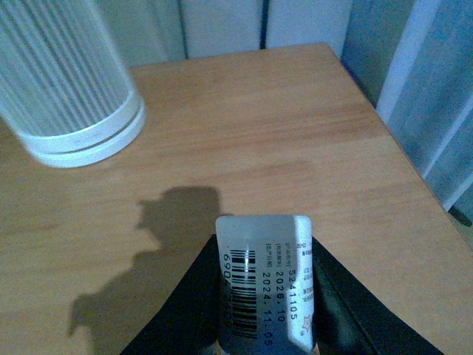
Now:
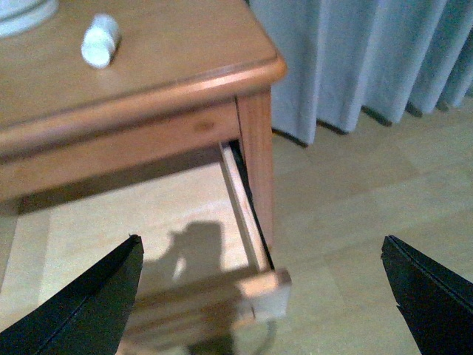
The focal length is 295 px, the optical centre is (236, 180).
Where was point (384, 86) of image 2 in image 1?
out of view
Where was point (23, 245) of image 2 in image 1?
out of view
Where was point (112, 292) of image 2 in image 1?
on the gripper
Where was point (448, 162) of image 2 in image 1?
out of view
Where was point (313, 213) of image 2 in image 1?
hidden
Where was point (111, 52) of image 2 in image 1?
hidden
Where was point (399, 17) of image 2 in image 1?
out of view
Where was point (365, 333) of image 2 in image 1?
out of view
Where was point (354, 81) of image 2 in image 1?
[454, 181]
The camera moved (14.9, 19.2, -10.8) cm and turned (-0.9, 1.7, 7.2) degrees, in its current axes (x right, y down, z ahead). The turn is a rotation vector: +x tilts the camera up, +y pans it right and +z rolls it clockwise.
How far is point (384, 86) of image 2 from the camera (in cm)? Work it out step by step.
Match in image 1: out of view, so can't triangulate
Estimated depth ≈ 83.2 cm
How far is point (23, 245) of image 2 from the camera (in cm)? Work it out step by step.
Match in image 1: out of view, so can't triangulate
Estimated depth ≈ 42.8 cm
